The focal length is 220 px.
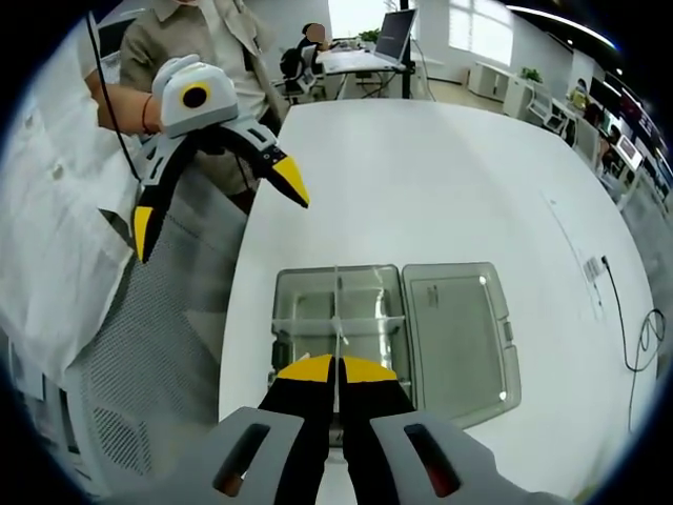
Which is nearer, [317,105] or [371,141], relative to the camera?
[371,141]

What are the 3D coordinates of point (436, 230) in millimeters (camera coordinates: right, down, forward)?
(135, -35, 279)

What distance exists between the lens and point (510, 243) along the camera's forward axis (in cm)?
25.6

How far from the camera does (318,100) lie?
8.249ft

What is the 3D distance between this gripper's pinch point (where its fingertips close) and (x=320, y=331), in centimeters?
9.1

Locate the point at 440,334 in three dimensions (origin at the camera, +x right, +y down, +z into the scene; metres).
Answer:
(0.096, 0.072, 0.184)

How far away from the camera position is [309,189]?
1.131 feet

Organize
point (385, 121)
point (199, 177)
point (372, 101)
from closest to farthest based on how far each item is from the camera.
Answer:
point (199, 177) → point (385, 121) → point (372, 101)

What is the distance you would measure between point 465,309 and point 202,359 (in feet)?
0.974

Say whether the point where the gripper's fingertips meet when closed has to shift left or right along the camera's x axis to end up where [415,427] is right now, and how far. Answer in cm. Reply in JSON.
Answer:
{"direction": "right", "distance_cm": 2.0}

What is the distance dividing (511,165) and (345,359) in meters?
0.536

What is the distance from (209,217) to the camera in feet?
0.889

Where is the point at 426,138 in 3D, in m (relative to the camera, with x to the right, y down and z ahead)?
(0.198, -0.264, 0.417)

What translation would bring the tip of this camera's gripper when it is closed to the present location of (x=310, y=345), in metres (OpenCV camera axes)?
(-0.032, 0.029, 0.090)

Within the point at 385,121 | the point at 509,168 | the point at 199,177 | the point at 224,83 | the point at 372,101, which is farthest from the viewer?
the point at 372,101

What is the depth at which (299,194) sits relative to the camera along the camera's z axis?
0.183 metres

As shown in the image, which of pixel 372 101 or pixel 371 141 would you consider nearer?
pixel 371 141

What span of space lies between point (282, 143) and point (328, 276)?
14.90 inches

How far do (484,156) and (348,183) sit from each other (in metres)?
0.326

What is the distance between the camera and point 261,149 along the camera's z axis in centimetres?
18.1

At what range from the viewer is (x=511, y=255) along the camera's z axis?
0.808 ft

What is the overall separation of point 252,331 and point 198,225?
157 mm

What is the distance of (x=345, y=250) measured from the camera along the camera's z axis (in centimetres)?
27.5

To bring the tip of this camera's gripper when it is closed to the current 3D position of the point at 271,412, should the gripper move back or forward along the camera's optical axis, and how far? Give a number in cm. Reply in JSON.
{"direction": "back", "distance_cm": 7.0}

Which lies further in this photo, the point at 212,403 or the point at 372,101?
the point at 372,101

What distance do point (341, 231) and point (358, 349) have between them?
152mm

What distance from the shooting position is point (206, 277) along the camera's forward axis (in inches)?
10.03
